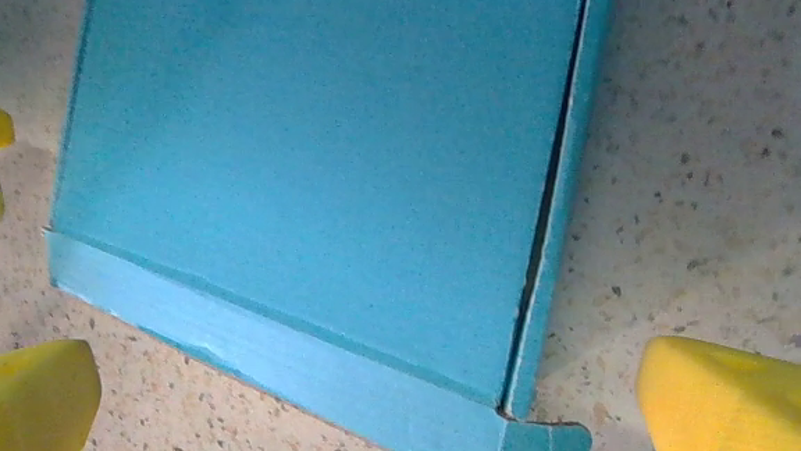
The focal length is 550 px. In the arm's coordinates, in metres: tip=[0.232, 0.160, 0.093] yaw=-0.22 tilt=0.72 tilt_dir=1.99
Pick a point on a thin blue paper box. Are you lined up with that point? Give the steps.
Thin blue paper box: at (330, 110)
Going straight down, the gripper lands at: (465, 314)
Error right in the picture ≈ -0.040 m
Error up in the picture ≈ 0.059 m
Picture right, in the arm's axes = (cos(yaw), sin(yaw)) = (cos(-0.22), sin(-0.22)) = (0.976, -0.218)
Picture up, in the arm's axes = (-sin(yaw), cos(yaw)) = (0.218, 0.976)
Move = error right × picture right + error up × picture up = -0.040 × (0.976, -0.218) + 0.059 × (0.218, 0.976) = (-0.026, 0.066) m
Target = tip + move = (0.232, 0.160) + (-0.026, 0.066) = (0.206, 0.226) m
Length of the move = √((-0.026)² + 0.066²) = 0.071 m
Lined up (within 0.02 m)? 0.071 ≥ 0.02, so no
